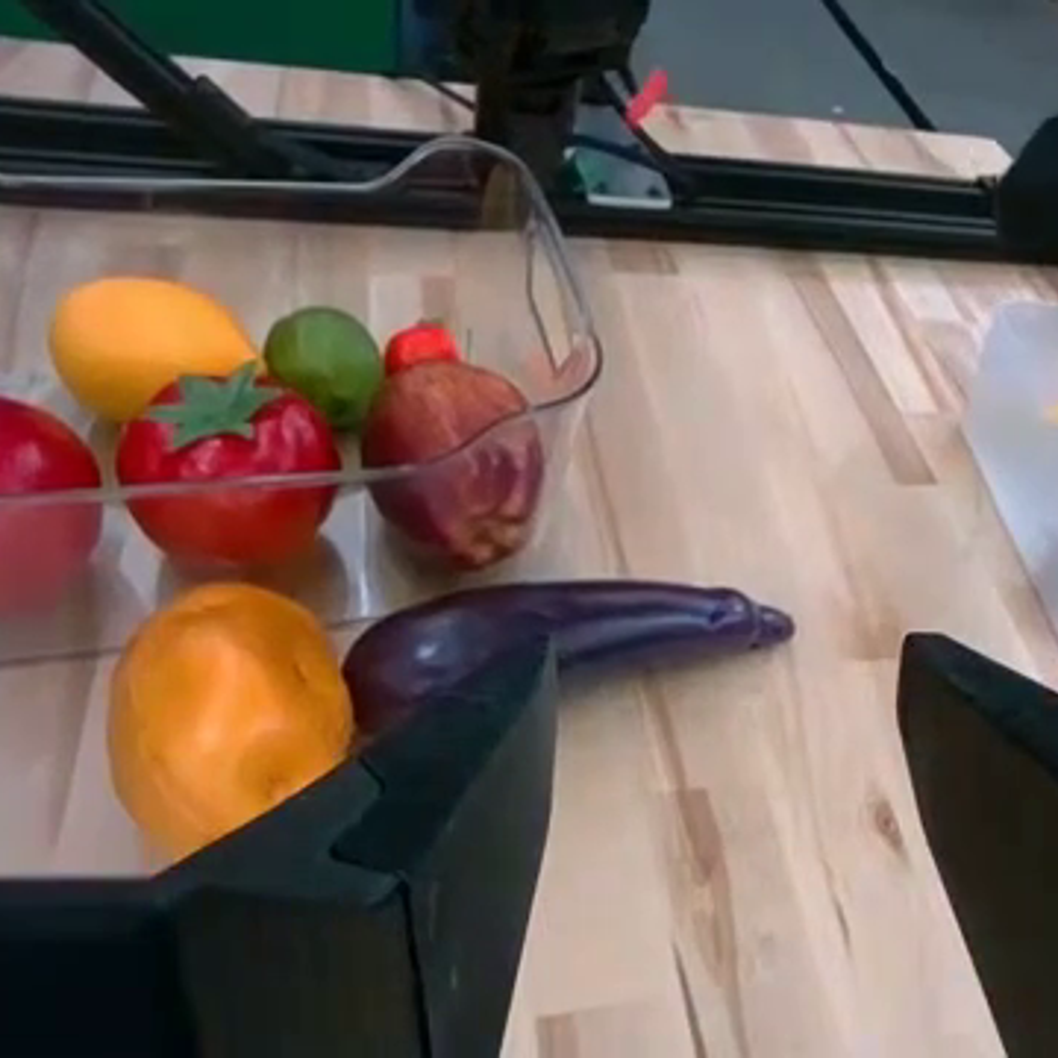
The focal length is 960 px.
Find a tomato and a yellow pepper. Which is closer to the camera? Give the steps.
Tomato: pixel (233, 427), depth ≈ 30.7 cm
Yellow pepper: pixel (233, 706), depth ≈ 25.2 cm
Comparison: 25.2 < 30.7
Answer: yellow pepper
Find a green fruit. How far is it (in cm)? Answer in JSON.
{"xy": [318, 351], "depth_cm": 37.6}
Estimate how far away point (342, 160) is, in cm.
53.4
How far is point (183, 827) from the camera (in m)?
0.238
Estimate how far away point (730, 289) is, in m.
0.544
